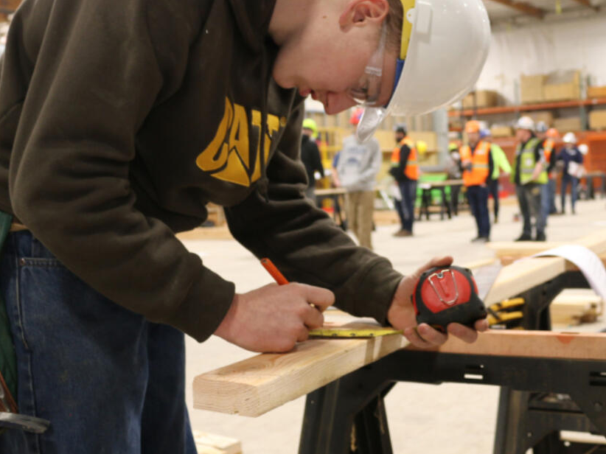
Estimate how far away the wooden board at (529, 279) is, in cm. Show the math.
Edges: (484, 298), (566, 261)
Real size ≈ 25.1 cm
Size in pixels = sqrt((566 - 484)^2 + (298 - 261)^2) = 90 px
Focal length ≈ 740 px
Depth = focal length * real size / size in pixels = 740 * 25.1 / 90 = 206.4 cm
